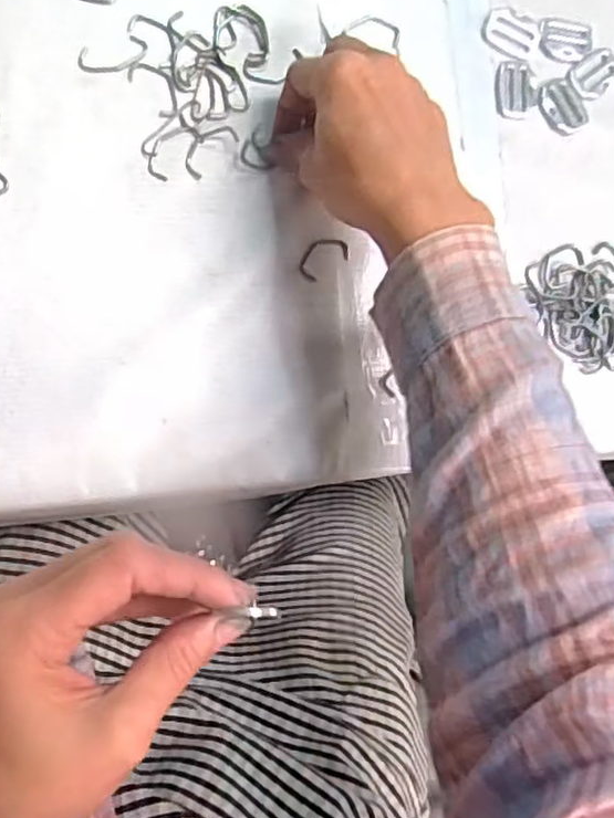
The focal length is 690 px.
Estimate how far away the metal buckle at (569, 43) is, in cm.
41.2
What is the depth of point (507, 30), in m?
0.405
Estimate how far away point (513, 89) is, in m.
0.408
